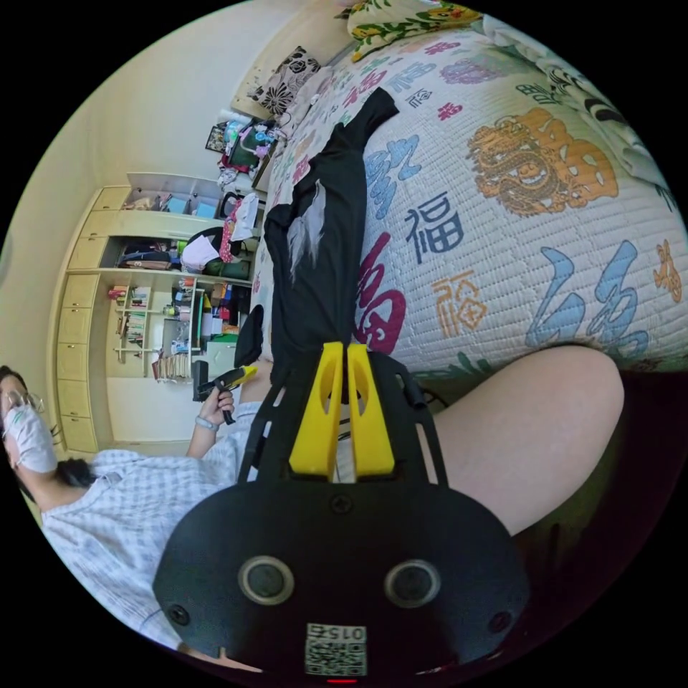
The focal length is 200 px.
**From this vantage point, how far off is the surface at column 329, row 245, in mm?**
Approximately 385 millimetres

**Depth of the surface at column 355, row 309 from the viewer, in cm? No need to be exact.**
Approximately 34 centimetres

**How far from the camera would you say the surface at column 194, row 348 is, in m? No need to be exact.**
Approximately 2.08 metres

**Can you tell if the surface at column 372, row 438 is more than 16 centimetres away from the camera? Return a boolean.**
False

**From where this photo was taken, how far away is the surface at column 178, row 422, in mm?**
Approximately 2233 millimetres

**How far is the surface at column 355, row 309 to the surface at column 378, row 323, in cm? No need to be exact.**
Approximately 5 centimetres

